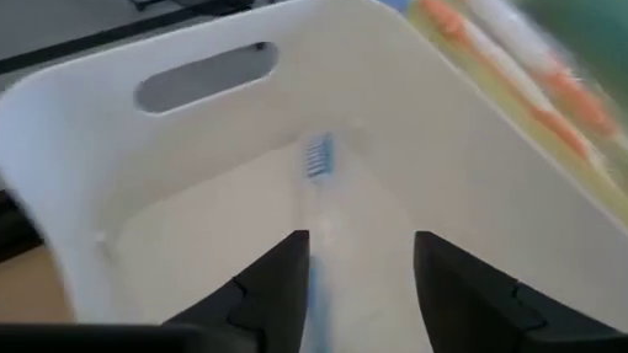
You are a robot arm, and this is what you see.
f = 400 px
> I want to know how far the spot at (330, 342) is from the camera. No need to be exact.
~16cm
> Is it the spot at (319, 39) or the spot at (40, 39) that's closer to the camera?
the spot at (319, 39)
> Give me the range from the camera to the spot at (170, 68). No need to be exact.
~14cm
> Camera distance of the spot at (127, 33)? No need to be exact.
~148cm
